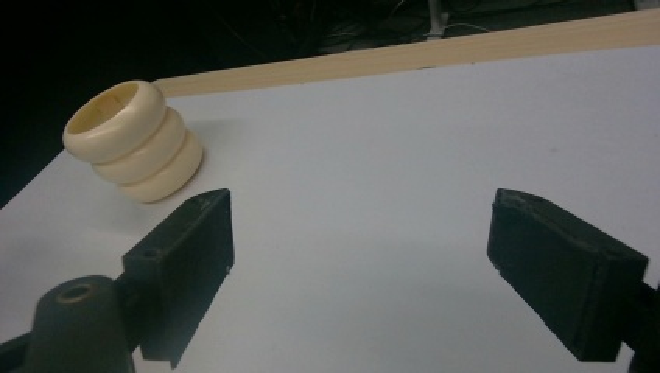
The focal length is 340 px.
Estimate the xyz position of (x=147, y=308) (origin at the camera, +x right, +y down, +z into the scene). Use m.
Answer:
(-0.035, 0.023, 0.064)

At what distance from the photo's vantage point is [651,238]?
0.616 ft

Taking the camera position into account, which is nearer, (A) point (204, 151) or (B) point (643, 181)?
(B) point (643, 181)

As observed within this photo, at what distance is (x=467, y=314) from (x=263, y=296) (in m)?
0.138

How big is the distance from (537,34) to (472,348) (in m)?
0.345

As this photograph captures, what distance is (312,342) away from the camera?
213mm

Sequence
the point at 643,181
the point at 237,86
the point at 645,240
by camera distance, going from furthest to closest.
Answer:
1. the point at 237,86
2. the point at 643,181
3. the point at 645,240

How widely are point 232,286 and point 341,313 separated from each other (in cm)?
9.2

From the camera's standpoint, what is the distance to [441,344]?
189 mm

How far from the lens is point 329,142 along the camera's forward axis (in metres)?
0.333

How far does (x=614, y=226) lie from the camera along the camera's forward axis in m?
0.198

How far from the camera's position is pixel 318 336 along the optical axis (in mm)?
214

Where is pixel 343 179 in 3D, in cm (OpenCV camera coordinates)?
(1.2, -0.6, 29.5)

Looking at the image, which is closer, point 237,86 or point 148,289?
point 148,289

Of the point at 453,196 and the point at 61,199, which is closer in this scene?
the point at 453,196

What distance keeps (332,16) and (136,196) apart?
186.6 cm

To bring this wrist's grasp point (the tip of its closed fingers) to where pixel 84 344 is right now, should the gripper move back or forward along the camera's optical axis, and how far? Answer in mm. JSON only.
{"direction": "back", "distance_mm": 64}

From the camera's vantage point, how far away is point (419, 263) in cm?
22.3

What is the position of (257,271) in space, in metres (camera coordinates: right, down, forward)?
(-0.056, 0.066, 0.262)

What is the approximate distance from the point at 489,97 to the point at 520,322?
0.645 ft

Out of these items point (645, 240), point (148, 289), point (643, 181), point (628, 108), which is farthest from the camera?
point (628, 108)

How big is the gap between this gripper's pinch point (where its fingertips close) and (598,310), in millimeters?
67

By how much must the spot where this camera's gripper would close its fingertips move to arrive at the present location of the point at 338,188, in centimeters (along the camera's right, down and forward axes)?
(-0.1, -0.4, 17.7)

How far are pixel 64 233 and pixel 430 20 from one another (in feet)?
5.248

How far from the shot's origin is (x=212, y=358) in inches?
9.00

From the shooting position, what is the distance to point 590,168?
0.225 metres

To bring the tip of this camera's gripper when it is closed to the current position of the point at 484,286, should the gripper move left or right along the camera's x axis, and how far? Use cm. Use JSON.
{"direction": "right", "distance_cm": 8.4}
